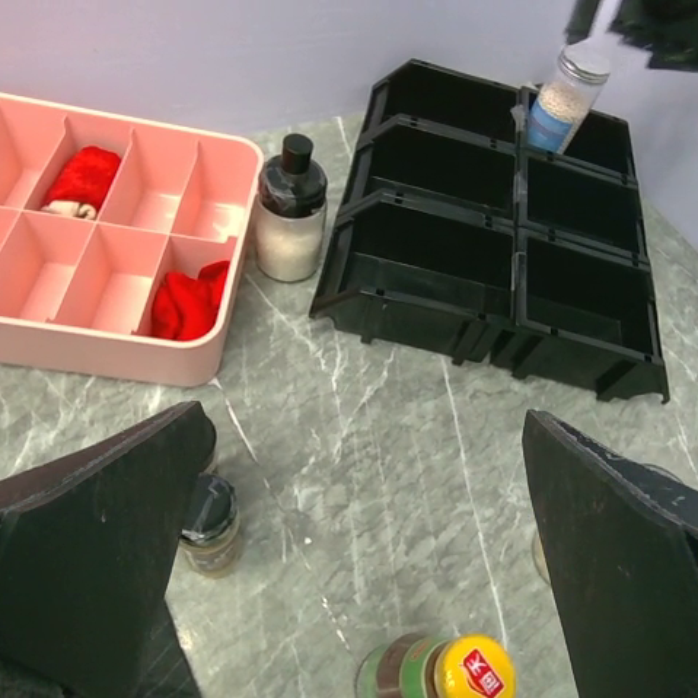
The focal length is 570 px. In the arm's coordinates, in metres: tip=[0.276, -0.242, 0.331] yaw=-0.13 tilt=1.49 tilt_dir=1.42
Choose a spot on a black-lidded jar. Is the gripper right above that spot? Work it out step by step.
Black-lidded jar: at (209, 525)
Going straight down, the gripper lands at: (284, 624)
Gap right in the image ≈ -0.054 m
Gap up in the image ≈ 0.033 m
Image right, in the arm's axes = (cos(yaw), sin(yaw)) = (cos(-0.13), sin(-0.13)) = (0.992, -0.130)
Image up, in the arm's axes = (-sin(yaw), cos(yaw)) = (0.130, 0.992)
Move = gap right × image right + gap up × image up = -0.054 × (0.992, -0.130) + 0.033 × (0.130, 0.992) = (-0.049, 0.040) m
Goal = tip + move = (0.276, -0.242) + (-0.049, 0.040) = (0.227, -0.202) m
Length of the move = √((-0.049)² + 0.040²) = 0.063 m
Lined up (within 0.02 m)? 0.063 ≥ 0.02, so no
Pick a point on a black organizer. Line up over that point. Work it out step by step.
Black organizer: at (504, 261)
Going straight down, the gripper lands at: (284, 624)
Gap right in the image ≈ 0.176 m
Gap up in the image ≈ 0.329 m
Image right, in the arm's axes = (cos(yaw), sin(yaw)) = (cos(-0.13), sin(-0.13)) = (0.992, -0.130)
Image up, in the arm's axes = (-sin(yaw), cos(yaw)) = (0.130, 0.992)
Move = gap right × image right + gap up × image up = 0.176 × (0.992, -0.130) + 0.329 × (0.130, 0.992) = (0.217, 0.303) m
Goal = tip + move = (0.276, -0.242) + (0.217, 0.303) = (0.493, 0.061) m
Length of the move = √(0.217² + 0.303²) = 0.373 m
Lined up already (within 0.02 m)? 0.373 ≥ 0.02, so no
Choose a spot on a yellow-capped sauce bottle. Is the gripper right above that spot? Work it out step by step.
Yellow-capped sauce bottle: at (453, 671)
Going straight down, the gripper lands at: (284, 624)
Gap right in the image ≈ 0.063 m
Gap up in the image ≈ -0.044 m
Image right, in the arm's axes = (cos(yaw), sin(yaw)) = (cos(-0.13), sin(-0.13)) = (0.992, -0.130)
Image up, in the arm's axes = (-sin(yaw), cos(yaw)) = (0.130, 0.992)
Move = gap right × image right + gap up × image up = 0.063 × (0.992, -0.130) + (-0.044) × (0.130, 0.992) = (0.057, -0.052) m
Goal = tip + move = (0.276, -0.242) + (0.057, -0.052) = (0.333, -0.294) m
Length of the move = √(0.057² + (-0.052)²) = 0.077 m
Lined up (within 0.02 m)? 0.077 ≥ 0.02, so no
